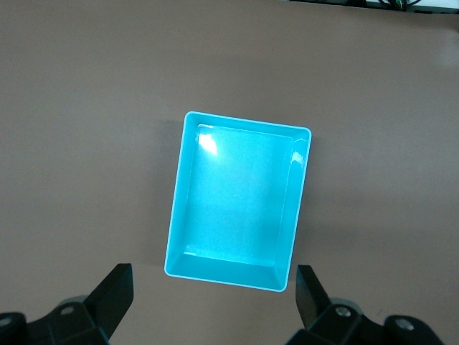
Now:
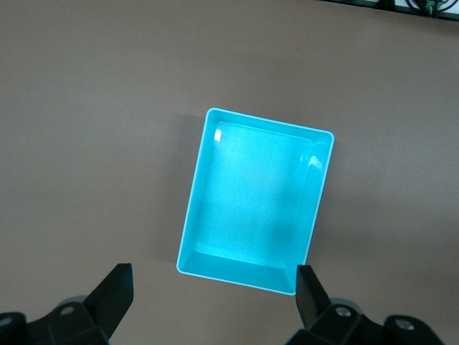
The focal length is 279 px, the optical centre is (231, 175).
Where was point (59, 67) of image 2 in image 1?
[40, 80]
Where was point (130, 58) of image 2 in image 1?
[109, 67]
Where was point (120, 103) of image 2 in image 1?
[102, 112]
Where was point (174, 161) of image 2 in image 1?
[159, 166]
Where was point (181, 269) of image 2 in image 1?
[169, 272]
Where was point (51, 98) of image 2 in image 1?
[35, 110]
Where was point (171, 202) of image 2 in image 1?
[157, 206]
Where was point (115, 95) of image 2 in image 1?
[97, 105]
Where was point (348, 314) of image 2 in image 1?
on the gripper
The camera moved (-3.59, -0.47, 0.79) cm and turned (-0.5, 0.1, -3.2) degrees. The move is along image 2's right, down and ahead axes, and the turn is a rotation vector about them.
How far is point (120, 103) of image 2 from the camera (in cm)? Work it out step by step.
Same point in image 1: (102, 112)
Lens distortion: small
Corrected for the turn = (102, 112) rotated by (0.5, -0.1, 3.2) degrees = (105, 102)
Parallax in x = 105 - 120 = -15 px
Pixels from centre = 105 - 231 = -126 px
Depth = (focal length * move right - pixels from centre * move ahead) / parallax = (279 * (-3.59) - (-126) * 0.79) / (-15) = (-1001.61 - (-99.54)) / (-15) = -902.07 / (-15) = 60.1 cm
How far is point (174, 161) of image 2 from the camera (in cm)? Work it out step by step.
Same point in image 1: (159, 166)
Lens distortion: small
Corrected for the turn = (159, 166) rotated by (0.5, -0.1, 3.2) degrees = (159, 160)
Parallax in x = 159 - 174 = -15 px
Pixels from centre = 159 - 231 = -72 px
Depth = (focal length * move right - pixels from centre * move ahead) / parallax = (279 * (-3.59) - (-72) * 0.79) / (-15) = (-1001.61 - (-56.88)) / (-15) = -944.73 / (-15) = 63.0 cm
